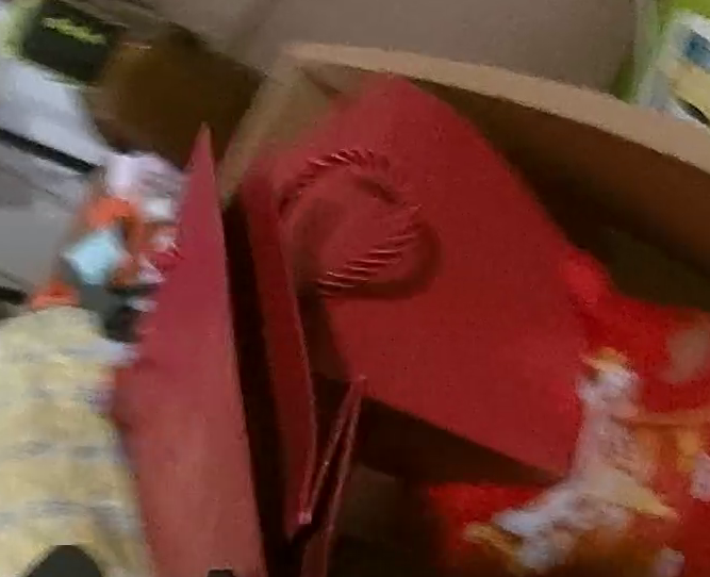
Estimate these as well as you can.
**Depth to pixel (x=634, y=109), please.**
~175 mm

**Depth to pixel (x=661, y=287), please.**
~250 mm

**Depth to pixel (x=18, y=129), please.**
~1032 mm

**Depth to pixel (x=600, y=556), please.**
~213 mm

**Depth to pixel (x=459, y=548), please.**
~266 mm

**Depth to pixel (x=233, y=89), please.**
~436 mm

